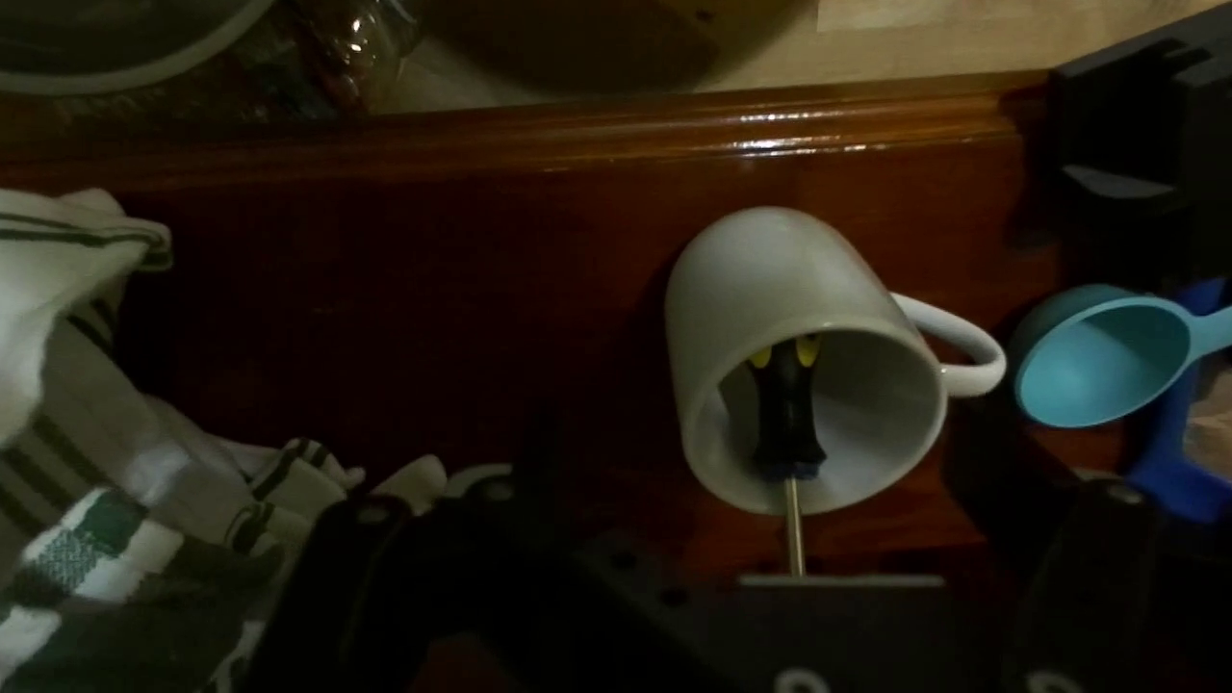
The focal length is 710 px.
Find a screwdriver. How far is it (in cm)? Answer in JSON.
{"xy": [785, 413], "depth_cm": 23.9}
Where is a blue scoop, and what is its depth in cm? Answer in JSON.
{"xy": [1096, 372], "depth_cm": 32.4}
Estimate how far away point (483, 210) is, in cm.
27.7
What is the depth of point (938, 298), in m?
0.314
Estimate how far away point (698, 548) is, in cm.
40.5
